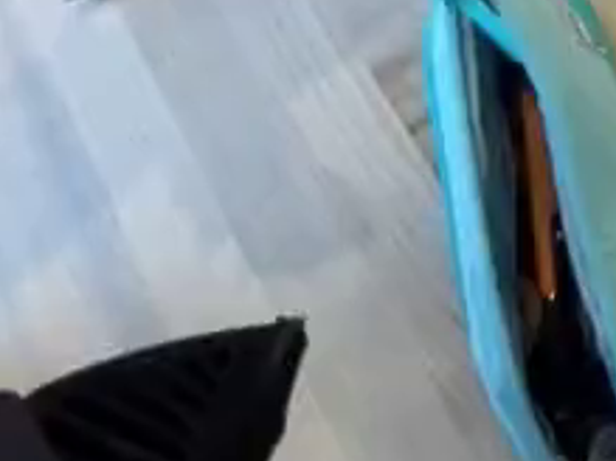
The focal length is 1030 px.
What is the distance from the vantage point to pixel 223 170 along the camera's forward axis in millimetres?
495

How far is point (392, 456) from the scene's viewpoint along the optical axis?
1.376 ft

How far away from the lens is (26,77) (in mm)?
557

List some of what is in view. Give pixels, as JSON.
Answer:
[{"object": "bag", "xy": [555, 240]}]

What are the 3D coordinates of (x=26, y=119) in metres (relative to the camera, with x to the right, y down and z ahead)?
(-0.135, -0.055, 0.548)

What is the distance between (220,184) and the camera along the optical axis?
493 millimetres

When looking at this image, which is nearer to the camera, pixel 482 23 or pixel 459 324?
pixel 482 23

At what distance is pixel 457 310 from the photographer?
0.43m

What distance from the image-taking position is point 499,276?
34.0 cm

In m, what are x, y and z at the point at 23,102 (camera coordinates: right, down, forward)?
(-0.137, -0.063, 0.553)

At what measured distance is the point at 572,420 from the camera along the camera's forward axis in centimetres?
35.9

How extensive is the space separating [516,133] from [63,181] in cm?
23.8

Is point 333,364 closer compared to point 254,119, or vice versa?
point 333,364

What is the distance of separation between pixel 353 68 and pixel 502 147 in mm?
132

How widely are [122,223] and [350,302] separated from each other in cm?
12.2

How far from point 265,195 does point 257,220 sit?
0.01 meters

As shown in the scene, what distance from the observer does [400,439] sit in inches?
16.54

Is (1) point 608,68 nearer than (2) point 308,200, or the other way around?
(1) point 608,68
